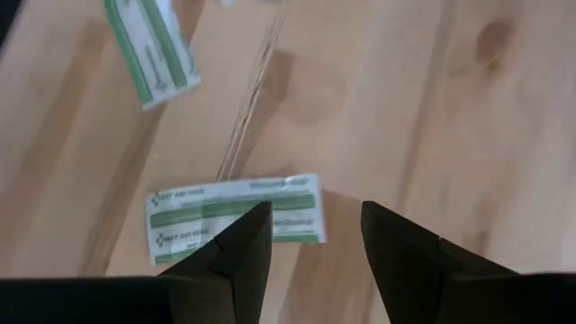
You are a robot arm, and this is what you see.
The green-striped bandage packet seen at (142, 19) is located 13.7 cm from the end effector's fingertips.
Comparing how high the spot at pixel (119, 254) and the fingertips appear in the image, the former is lower.
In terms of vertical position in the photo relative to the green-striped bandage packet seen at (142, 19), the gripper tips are further down.
